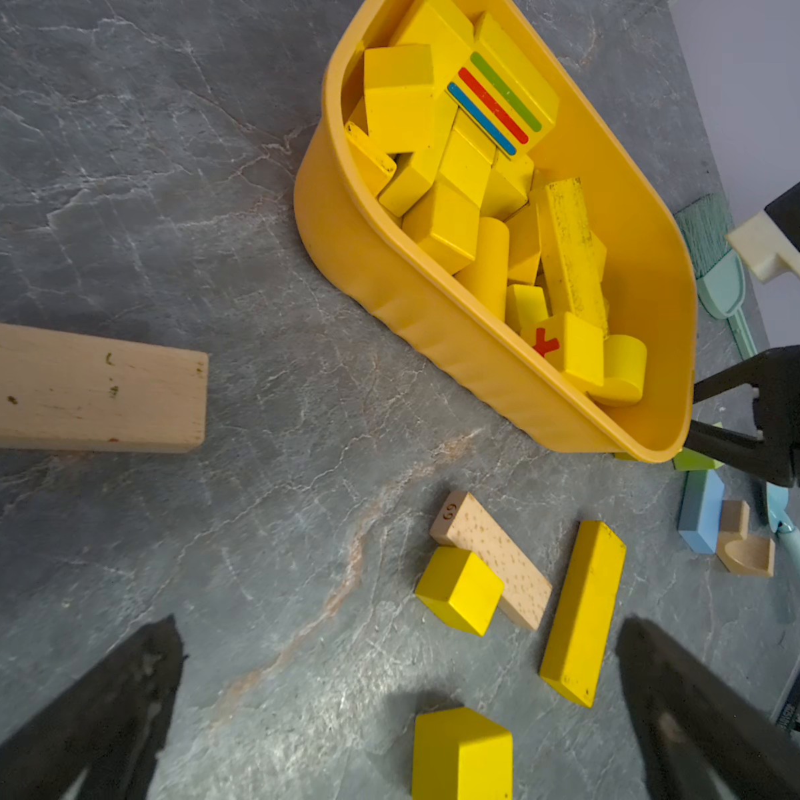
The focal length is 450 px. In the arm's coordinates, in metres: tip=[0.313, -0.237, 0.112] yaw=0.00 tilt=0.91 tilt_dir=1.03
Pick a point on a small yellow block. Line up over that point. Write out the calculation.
Small yellow block: at (587, 601)
Where the gripper would land: (248, 596)
Error right in the picture ≈ 0.186 m
Error up in the picture ≈ -0.015 m
Picture right, in the arm's axes = (cos(yaw), sin(yaw)) = (cos(0.00), sin(0.00)) = (1.000, 0.000)
Picture up, in the arm's axes = (-sin(yaw), cos(yaw)) = (0.000, 1.000)
Move = error right * picture right + error up * picture up = 0.186 * (1.000, 0.000) + (-0.015) * (0.000, 1.000) = (0.186, -0.015) m
New position = tip + move = (0.313, -0.237) + (0.186, -0.015) = (0.499, -0.252) m
Length of the move = sqrt(0.186^2 + (-0.015)^2) = 0.187 m
Lined up before moving (within 0.02 m)? 0.187 >= 0.02, so no
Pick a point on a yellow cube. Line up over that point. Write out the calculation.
Yellow cube: at (463, 754)
Where the gripper would land: (248, 596)
Error right in the picture ≈ 0.079 m
Error up in the picture ≈ -0.057 m
Picture right, in the arm's axes = (cos(yaw), sin(yaw)) = (cos(0.00), sin(0.00)) = (1.000, 0.000)
Picture up, in the arm's axes = (-sin(yaw), cos(yaw)) = (0.000, 1.000)
Move = error right * picture right + error up * picture up = 0.079 * (1.000, 0.000) + (-0.057) * (0.000, 1.000) = (0.079, -0.057) m
New position = tip + move = (0.313, -0.237) + (0.079, -0.057) = (0.392, -0.294) m
Length of the move = sqrt(0.079^2 + (-0.057)^2) = 0.097 m
Lined up before moving (within 0.02 m)? 0.097 >= 0.02, so no
